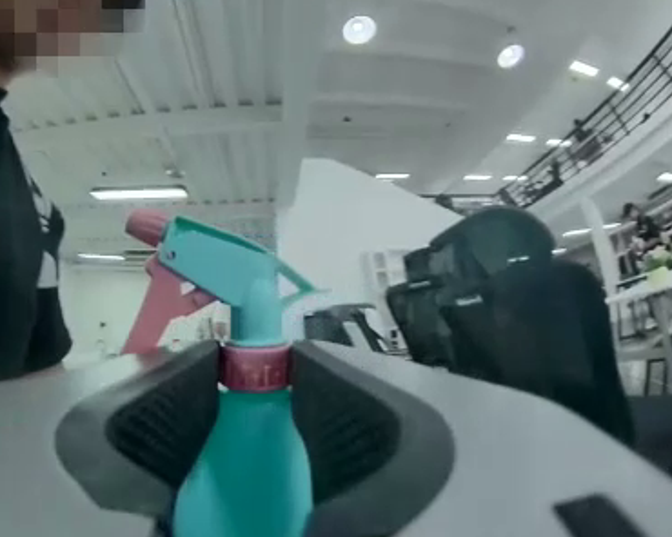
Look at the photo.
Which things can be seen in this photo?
A spray bottle, gripper jaws, black chairs, a white table, ceiling lights, a railing and part of a person in dark clothing are in view.
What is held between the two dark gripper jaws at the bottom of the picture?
A teal and pink spray bottle
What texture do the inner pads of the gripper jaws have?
They have a dark, ridged or grid-like texture.
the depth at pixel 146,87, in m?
Around 1.40 m
